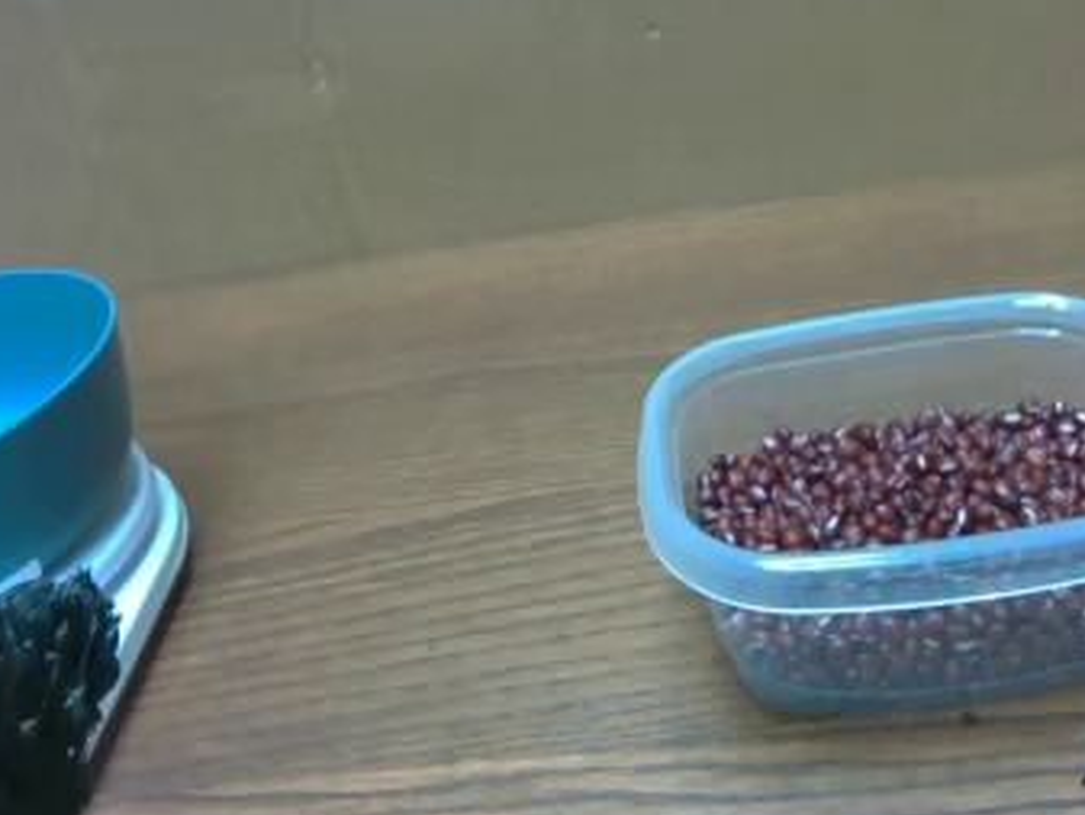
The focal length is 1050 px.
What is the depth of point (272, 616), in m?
0.373
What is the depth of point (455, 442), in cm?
45.4
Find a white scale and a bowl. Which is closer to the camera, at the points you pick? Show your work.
White scale: pixel (136, 552), depth ~ 37.0 cm
Bowl: pixel (980, 616), depth ~ 26.3 cm
Comparison: 26.3 < 37.0
Answer: bowl
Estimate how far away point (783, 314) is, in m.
0.507
